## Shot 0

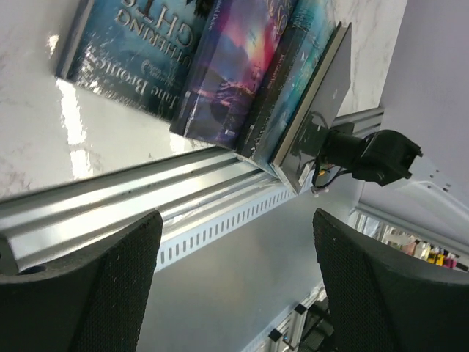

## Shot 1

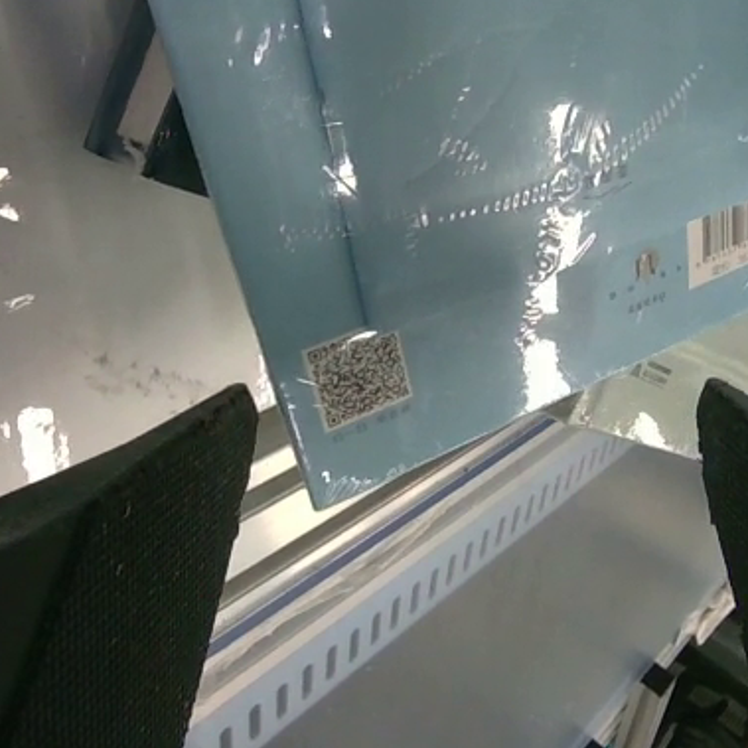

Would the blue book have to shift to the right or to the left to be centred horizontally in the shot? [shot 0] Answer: Left.
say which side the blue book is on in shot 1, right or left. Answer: Right.
